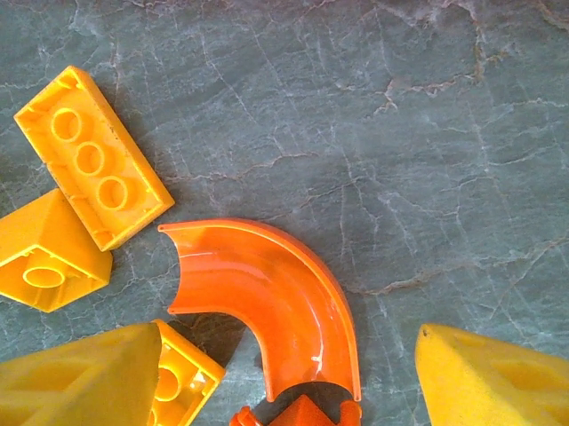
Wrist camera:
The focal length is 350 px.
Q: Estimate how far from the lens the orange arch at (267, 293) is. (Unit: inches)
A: Depth: 4.9 in.
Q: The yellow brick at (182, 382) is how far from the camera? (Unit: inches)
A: 4.7 in from the camera.
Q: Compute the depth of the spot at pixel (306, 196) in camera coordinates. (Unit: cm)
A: The depth is 13.0 cm.
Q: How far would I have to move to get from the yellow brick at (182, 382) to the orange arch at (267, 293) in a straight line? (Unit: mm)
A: About 42 mm, straight-line.
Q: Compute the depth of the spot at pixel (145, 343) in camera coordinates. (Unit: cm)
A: 8.4 cm.
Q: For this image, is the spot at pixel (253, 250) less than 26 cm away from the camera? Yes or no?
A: Yes
